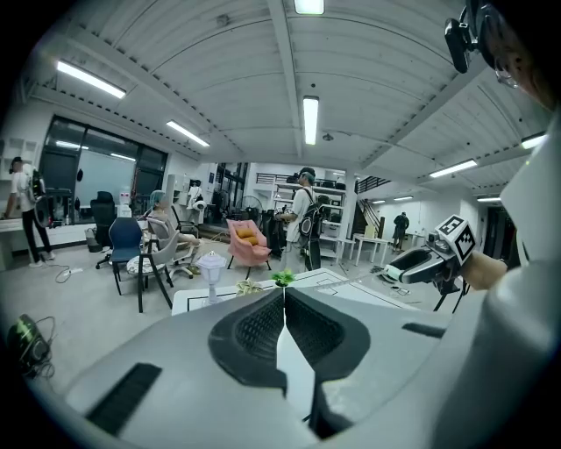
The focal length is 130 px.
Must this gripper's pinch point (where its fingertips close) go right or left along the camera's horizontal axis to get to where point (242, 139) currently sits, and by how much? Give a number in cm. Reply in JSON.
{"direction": "left", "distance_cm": 109.2}

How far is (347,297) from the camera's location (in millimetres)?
505

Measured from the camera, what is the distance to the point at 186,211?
12.884ft

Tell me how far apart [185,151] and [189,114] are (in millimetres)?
2491

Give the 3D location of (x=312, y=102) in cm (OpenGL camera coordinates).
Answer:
(39.2, 155.9, -132.5)

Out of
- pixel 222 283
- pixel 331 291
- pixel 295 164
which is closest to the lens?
pixel 331 291

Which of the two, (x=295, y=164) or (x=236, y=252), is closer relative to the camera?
(x=236, y=252)

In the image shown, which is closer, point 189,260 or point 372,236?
point 189,260

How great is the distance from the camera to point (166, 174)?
3.33 m

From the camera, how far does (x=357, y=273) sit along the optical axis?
8.833 ft

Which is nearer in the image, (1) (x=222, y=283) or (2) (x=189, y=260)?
(1) (x=222, y=283)

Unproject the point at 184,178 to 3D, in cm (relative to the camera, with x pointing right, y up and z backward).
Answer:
(-317.5, 147.3, -363.8)

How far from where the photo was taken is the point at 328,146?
307.9 centimetres

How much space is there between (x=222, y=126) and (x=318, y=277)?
11.768ft

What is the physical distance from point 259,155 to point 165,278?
4118 millimetres

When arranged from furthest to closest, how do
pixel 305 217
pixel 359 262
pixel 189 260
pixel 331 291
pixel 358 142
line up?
pixel 359 262
pixel 358 142
pixel 189 260
pixel 305 217
pixel 331 291

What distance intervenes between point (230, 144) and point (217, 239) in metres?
2.91

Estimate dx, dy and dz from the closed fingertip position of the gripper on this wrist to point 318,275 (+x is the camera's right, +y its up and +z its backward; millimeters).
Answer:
(200, -243, -597)

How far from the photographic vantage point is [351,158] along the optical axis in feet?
11.13

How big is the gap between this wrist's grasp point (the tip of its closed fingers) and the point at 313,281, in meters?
0.59

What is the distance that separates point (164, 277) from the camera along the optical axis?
144.8cm

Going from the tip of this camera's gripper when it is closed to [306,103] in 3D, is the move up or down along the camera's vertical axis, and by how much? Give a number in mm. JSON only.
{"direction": "up", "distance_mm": 1625}

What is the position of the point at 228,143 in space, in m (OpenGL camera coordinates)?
(-1.526, 2.290, -3.297)

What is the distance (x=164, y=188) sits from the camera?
3365 millimetres

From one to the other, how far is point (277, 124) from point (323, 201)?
2220mm

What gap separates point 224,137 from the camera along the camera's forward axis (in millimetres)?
3028

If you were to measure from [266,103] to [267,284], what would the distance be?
267.0cm
